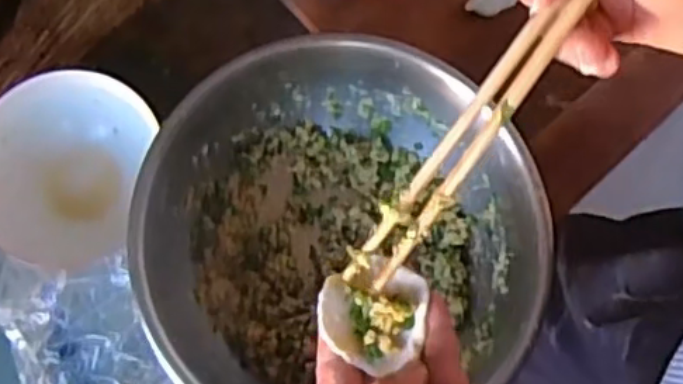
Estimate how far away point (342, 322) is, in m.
0.415
